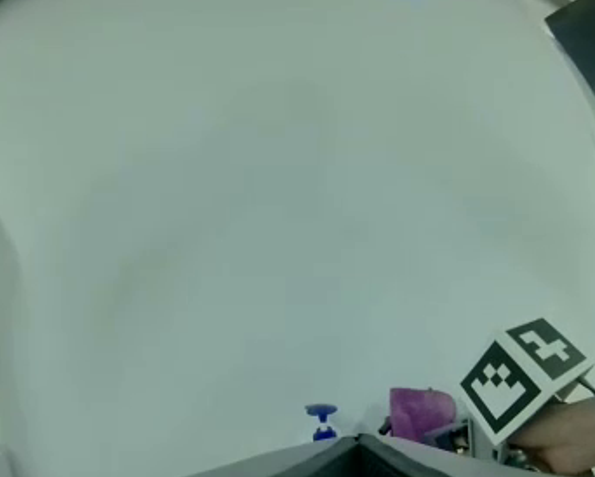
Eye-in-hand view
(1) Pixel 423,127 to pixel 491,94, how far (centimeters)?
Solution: 25.9 cm
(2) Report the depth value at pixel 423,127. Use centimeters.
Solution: 45.3 cm
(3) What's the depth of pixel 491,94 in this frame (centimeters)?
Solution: 50.4 cm
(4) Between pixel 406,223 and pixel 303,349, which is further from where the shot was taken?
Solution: pixel 406,223
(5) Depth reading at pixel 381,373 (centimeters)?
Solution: 31.8 cm
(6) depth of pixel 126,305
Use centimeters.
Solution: 35.2 cm
